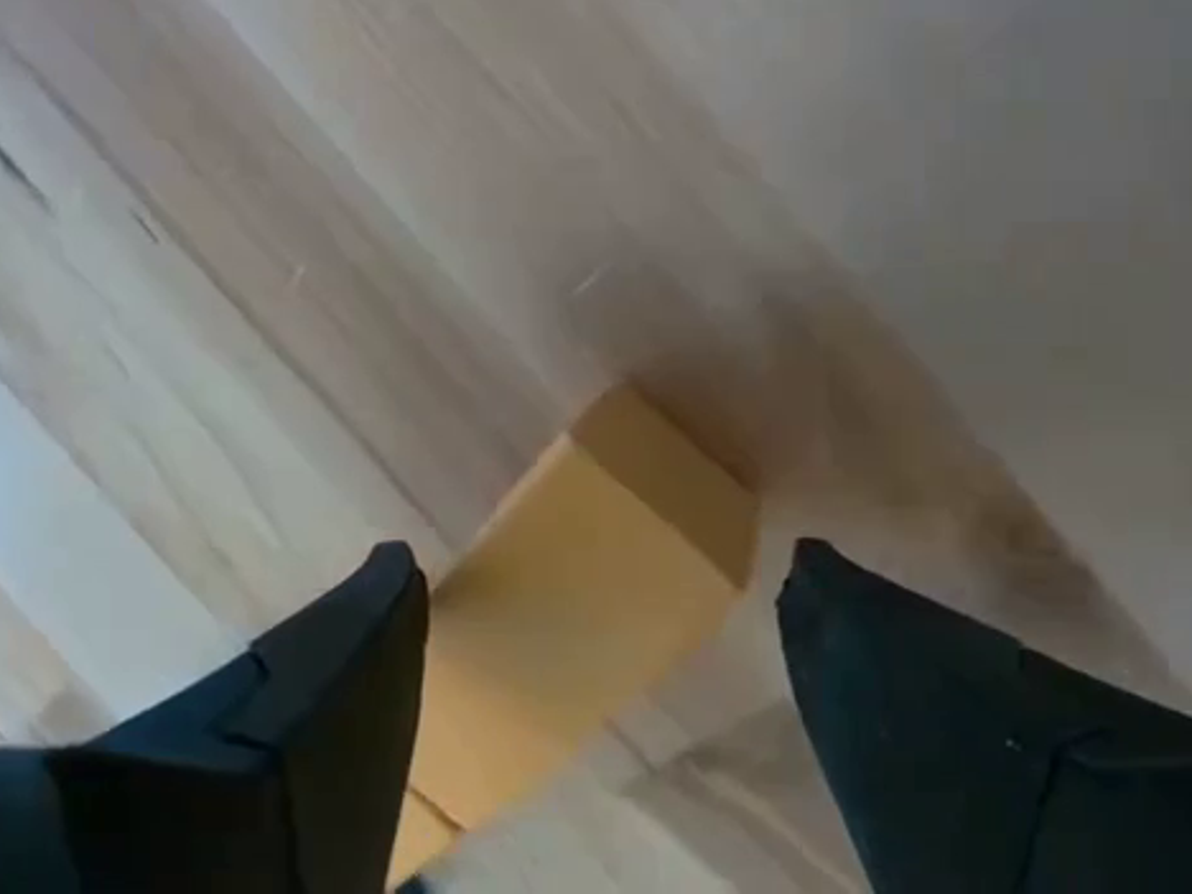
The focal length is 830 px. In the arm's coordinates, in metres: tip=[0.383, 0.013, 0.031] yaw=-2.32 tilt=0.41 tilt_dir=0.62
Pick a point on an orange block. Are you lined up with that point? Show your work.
Orange block: at (579, 602)
Going straight down, the gripper lands at: (600, 586)
Offset right in the image ≈ -0.001 m
Offset up in the image ≈ -0.001 m
Image right, in the arm's axes = (cos(yaw), sin(yaw)) = (cos(-2.32), sin(-2.32)) = (-0.681, -0.732)
Image up, in the arm's axes = (-sin(yaw), cos(yaw)) = (0.732, -0.681)
Move = offset right × image right + offset up × image up = -0.001 × (-0.681, -0.732) + (-0.001) × (0.732, -0.681) = (0.000, 0.001) m
Goal = tip + move = (0.383, 0.013) + (0.000, 0.001) = (0.383, 0.014) m
Distance to move = √(0.000² + 0.001²) = 0.001 m
Lined up (within 0.02 m)? 0.001 < 0.02, so yes
